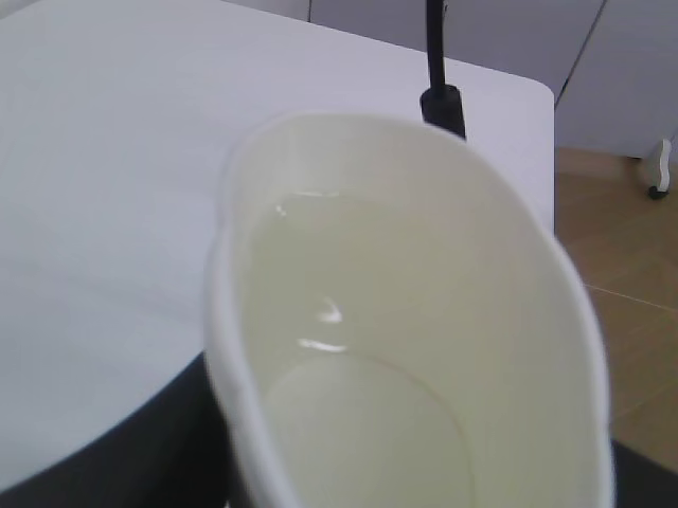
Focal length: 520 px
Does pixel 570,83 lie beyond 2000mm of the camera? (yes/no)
No.
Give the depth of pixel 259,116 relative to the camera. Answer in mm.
Depth: 504mm.
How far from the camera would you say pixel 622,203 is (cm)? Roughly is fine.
That's 176cm.
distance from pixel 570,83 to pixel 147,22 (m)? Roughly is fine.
That's roughly 1.47m.
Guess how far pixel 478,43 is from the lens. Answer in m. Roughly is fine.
Its depth is about 1.61m.
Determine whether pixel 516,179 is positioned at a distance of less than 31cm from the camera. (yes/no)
No.
